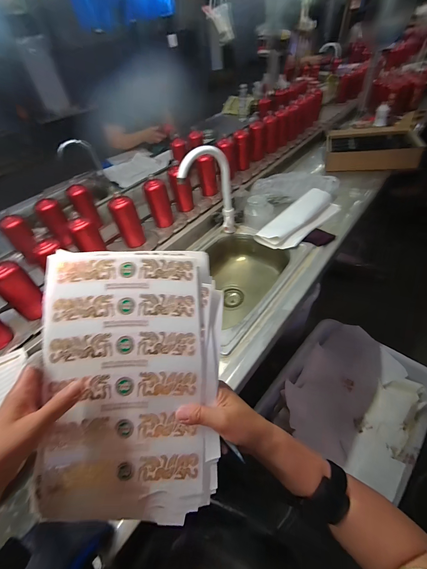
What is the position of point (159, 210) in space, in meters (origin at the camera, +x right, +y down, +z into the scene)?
(-0.205, -0.283, 0.973)

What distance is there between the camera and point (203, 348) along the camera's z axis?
334mm

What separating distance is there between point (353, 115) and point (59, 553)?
93.68 inches

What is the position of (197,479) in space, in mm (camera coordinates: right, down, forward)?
(-20, 238, 318)

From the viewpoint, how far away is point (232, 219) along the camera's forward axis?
0.902 meters

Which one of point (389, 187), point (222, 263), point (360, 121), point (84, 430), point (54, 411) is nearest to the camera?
point (54, 411)

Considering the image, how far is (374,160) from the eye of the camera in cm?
116.9

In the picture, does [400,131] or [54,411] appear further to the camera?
[400,131]

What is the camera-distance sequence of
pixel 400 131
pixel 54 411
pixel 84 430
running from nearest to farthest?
pixel 54 411 → pixel 84 430 → pixel 400 131

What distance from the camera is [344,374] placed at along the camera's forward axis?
1060mm

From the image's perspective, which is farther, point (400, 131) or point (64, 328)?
point (400, 131)

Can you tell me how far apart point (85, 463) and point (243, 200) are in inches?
36.61

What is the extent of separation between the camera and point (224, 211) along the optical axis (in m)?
0.902

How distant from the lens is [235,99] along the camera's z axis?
2.160 meters

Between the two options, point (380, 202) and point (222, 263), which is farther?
point (380, 202)

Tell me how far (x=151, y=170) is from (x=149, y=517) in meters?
1.577

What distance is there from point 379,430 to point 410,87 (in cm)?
188.9

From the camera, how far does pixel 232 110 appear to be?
2.204 meters

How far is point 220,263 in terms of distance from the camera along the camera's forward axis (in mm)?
983

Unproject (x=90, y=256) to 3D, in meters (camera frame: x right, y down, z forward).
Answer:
(-0.167, -0.038, 0.347)

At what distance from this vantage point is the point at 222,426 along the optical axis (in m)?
0.305

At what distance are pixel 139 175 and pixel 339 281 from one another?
1.370m

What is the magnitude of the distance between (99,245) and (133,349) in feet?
2.145
